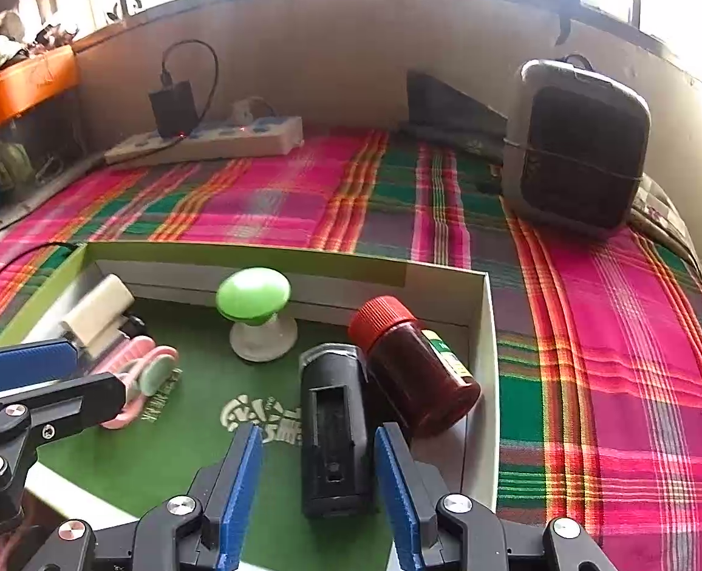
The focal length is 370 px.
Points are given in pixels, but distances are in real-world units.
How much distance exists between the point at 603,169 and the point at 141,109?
598 mm

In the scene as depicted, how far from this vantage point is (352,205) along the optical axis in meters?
0.290

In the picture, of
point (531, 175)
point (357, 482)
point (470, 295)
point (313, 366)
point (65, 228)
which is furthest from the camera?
point (65, 228)

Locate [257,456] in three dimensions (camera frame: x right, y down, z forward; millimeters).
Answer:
(-28, 52, 102)

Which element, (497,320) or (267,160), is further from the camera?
(267,160)

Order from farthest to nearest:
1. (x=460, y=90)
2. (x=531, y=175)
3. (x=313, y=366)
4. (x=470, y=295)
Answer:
(x=460, y=90) → (x=531, y=175) → (x=470, y=295) → (x=313, y=366)

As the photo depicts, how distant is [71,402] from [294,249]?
0.120m

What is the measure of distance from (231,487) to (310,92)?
47.0 cm

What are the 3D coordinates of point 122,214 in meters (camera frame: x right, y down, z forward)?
(-0.214, -0.076, 0.307)

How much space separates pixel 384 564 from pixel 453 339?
0.359 feet

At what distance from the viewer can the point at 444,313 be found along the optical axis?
0.183m

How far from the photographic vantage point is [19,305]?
21.2cm

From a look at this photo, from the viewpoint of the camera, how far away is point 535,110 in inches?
9.03

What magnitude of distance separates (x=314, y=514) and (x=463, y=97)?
41.3cm

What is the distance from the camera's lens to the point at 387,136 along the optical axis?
430 millimetres

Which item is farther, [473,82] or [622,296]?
[473,82]

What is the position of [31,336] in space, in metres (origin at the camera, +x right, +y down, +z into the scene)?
(-0.187, 0.022, 0.159)

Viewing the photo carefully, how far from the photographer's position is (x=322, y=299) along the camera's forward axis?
0.624ft

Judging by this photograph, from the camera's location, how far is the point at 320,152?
390 mm

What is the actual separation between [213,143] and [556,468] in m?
0.424

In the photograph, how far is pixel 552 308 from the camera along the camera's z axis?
204 millimetres

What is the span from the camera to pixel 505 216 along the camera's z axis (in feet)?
0.950

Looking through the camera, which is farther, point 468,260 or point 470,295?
point 468,260
